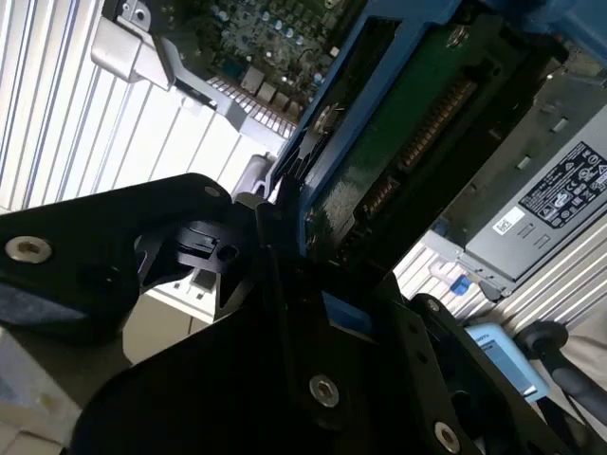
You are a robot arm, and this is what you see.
Query: Which has the larger depth value, the point at (x=18, y=119) or the point at (x=505, y=379)?
Result: the point at (x=18, y=119)
Query: Please tell me the depth of the point at (x=386, y=103) as seen from the camera. (Unit: m)
Result: roughly 0.109 m
Query: Estimate the camera's range to the point at (x=200, y=13). (Unit: m)
Result: roughly 0.392 m
Query: Which one is closer to the lens, the point at (x=261, y=39) or the point at (x=505, y=260), in this image?
Result: the point at (x=505, y=260)
Query: Between the point at (x=505, y=379) and the point at (x=261, y=39), what's the distance (m)?
Result: roughly 0.401 m
